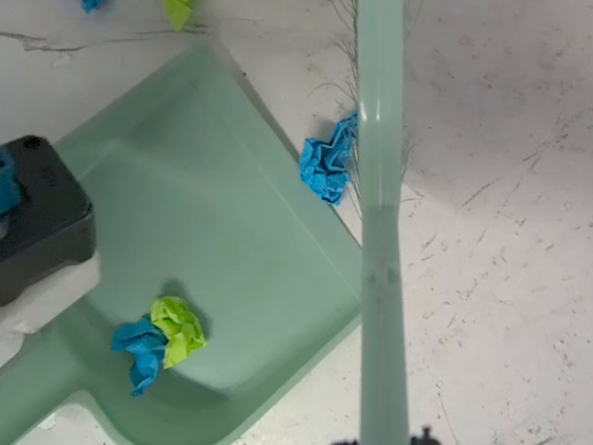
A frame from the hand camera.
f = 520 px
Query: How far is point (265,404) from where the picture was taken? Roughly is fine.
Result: 0.26 meters
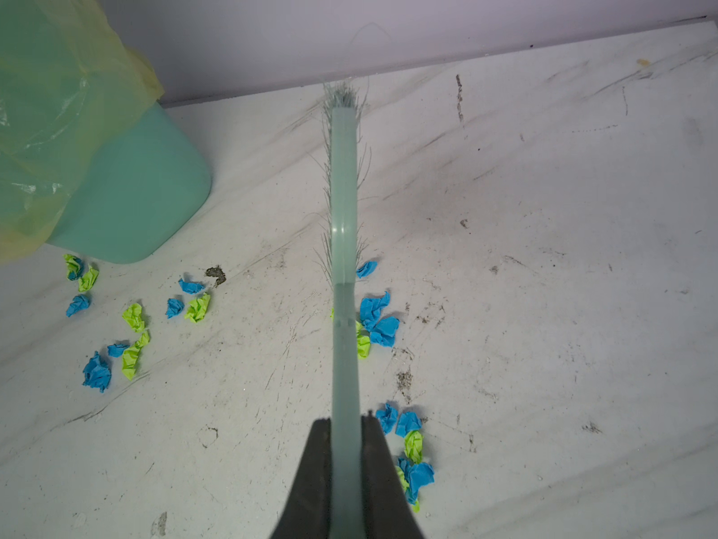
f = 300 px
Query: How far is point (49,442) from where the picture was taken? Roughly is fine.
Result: 0.35 meters
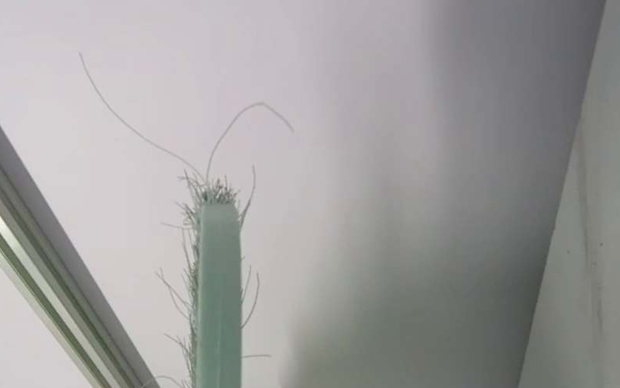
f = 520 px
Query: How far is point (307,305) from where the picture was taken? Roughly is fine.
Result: 0.46 meters
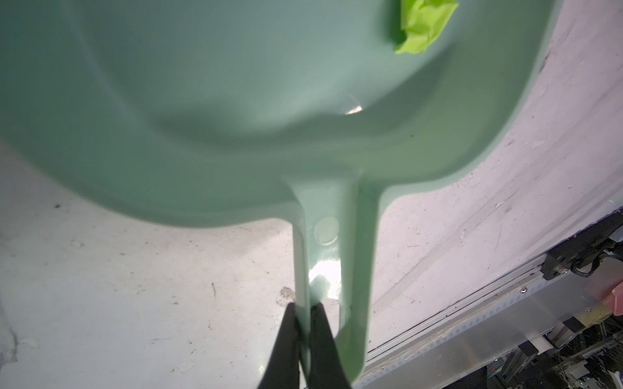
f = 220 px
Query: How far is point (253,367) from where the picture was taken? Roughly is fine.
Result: 0.21 meters
